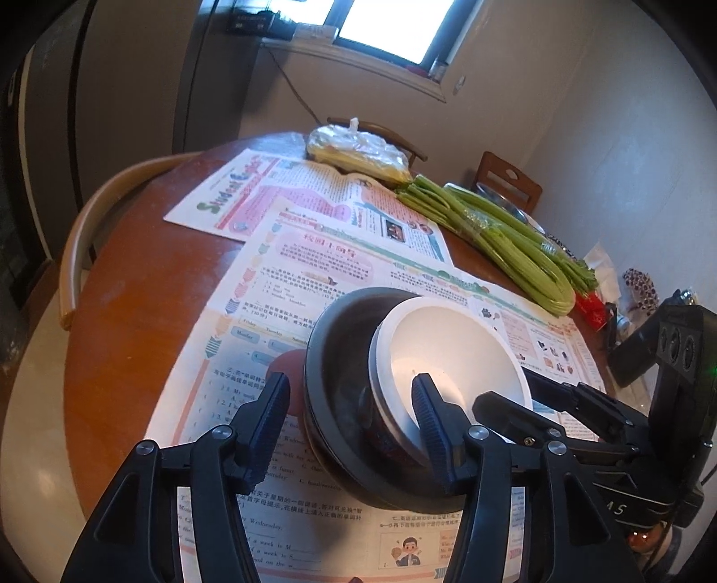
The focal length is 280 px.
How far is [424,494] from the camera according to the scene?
98 millimetres

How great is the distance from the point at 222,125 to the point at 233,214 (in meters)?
0.903

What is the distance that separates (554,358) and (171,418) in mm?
469

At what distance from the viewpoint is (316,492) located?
145 millimetres

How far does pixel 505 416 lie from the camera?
122 millimetres

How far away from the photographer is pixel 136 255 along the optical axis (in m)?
0.202

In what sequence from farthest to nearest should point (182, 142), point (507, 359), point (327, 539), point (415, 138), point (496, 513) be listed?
point (415, 138) → point (182, 142) → point (507, 359) → point (327, 539) → point (496, 513)

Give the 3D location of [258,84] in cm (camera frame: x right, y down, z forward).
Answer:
(-43.6, -102.1, 90.2)

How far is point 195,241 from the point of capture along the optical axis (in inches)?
9.42

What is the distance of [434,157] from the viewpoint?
1242mm

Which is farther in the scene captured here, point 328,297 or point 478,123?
point 478,123

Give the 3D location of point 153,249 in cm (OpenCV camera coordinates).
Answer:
(-19.5, -5.6, 21.4)

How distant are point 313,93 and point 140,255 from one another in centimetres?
121.4

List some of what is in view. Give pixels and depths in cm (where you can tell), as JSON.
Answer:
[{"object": "round wooden table", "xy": [135, 314], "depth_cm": 16.9}, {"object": "white bowl", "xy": [453, 354], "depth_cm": 17.8}, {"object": "dark bowl", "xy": [340, 358]}]

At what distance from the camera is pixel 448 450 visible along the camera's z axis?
0.233 ft

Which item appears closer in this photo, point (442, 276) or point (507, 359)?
point (507, 359)

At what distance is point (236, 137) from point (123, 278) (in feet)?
4.067

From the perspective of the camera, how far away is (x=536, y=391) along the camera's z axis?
0.161m
